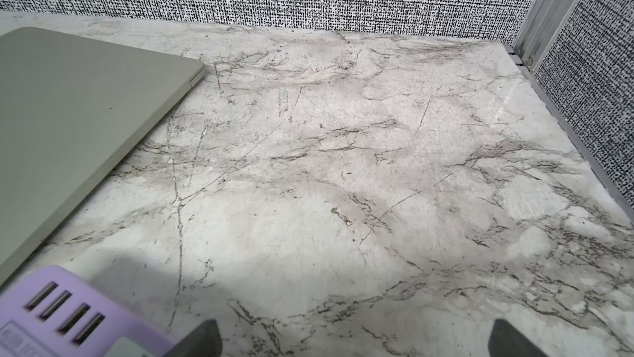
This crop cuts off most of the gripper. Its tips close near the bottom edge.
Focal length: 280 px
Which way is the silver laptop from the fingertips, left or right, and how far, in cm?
25.5 centimeters to the left.

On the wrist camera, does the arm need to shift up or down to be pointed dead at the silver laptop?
Up.

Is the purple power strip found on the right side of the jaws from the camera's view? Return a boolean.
False

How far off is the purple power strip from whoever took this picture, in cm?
12.0 centimeters.

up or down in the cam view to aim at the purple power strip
Down.

